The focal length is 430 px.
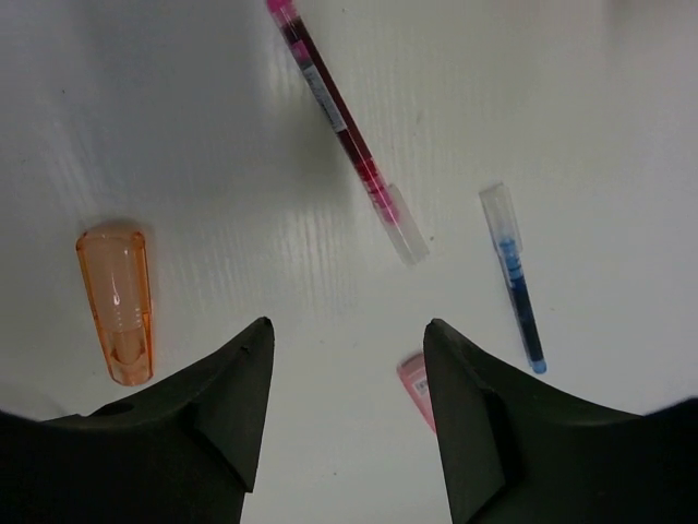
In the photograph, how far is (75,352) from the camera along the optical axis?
21.5 centimetres

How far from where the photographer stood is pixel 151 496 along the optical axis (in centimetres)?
6.1

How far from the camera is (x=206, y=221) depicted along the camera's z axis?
0.668ft

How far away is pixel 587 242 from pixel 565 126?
7.8cm

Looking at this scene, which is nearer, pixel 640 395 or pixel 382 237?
pixel 382 237

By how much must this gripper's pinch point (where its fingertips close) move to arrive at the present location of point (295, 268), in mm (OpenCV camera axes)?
(-30, -21, 76)

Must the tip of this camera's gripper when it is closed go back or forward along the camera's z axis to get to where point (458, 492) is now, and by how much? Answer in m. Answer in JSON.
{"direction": "back", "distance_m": 0.043}

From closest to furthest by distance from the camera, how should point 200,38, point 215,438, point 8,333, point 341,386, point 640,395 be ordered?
1. point 215,438
2. point 200,38
3. point 8,333
4. point 341,386
5. point 640,395

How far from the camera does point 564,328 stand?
0.955 feet

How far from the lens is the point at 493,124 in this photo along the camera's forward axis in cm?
21.8

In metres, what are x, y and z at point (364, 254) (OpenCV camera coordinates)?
(0.004, -0.007, 0.231)

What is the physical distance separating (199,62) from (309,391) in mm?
184

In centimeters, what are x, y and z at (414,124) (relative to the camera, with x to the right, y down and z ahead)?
(2.8, -6.9, 20.8)

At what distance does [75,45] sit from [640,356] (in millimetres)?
393

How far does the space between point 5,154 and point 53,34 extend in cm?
5.2

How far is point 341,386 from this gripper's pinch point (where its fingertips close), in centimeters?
12.8

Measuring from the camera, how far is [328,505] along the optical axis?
0.309m

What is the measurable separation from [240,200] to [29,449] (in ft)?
0.558

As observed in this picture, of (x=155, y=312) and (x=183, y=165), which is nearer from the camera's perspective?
(x=183, y=165)

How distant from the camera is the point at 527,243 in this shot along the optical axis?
10.01 inches

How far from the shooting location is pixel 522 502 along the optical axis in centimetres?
6.7

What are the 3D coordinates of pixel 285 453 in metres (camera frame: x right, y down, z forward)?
(-0.047, 0.121, 0.277)

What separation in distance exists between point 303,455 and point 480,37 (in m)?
0.263

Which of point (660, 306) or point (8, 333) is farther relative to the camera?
point (660, 306)

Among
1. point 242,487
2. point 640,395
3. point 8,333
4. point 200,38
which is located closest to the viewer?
point 242,487

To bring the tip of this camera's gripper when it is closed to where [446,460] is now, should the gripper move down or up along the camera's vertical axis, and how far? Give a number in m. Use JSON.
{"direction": "down", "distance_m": 0.033}

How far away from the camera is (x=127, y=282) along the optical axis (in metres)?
0.196
